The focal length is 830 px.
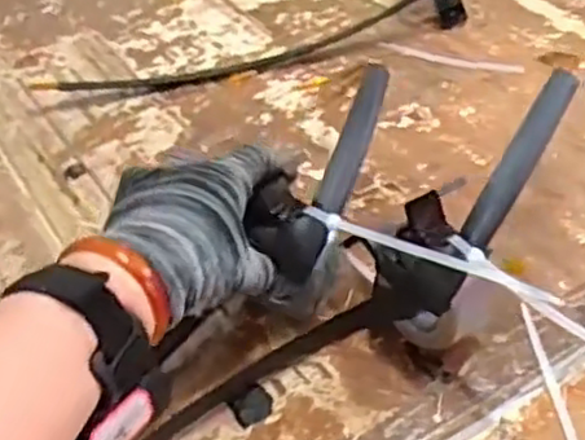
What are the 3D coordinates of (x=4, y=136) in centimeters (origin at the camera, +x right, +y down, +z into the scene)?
(-23.0, -6.6, 73.2)

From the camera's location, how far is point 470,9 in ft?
2.554

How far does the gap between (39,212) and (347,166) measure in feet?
0.870

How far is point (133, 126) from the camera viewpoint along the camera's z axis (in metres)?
0.716

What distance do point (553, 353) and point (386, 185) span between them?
0.193m

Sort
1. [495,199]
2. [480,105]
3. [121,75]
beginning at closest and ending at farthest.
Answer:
[495,199], [480,105], [121,75]

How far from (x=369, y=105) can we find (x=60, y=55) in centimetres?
39.1

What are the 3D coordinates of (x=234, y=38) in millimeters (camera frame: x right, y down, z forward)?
(-50, -169, 810)

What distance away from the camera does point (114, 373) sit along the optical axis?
1.254 ft

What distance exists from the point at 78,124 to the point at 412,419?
40.9 centimetres

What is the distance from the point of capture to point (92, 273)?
0.388m

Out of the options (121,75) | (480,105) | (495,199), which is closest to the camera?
(495,199)

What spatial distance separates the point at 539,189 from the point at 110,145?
34.1 centimetres

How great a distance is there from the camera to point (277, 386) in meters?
0.489

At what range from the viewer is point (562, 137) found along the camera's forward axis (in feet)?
2.051

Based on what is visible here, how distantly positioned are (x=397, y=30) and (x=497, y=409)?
428 mm

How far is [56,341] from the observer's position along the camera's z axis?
1.149ft

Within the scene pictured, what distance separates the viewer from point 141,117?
0.726m

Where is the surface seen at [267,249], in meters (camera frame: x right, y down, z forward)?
(-0.013, 0.017, 0.487)

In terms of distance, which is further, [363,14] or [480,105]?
[363,14]

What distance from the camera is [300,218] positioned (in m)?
0.486
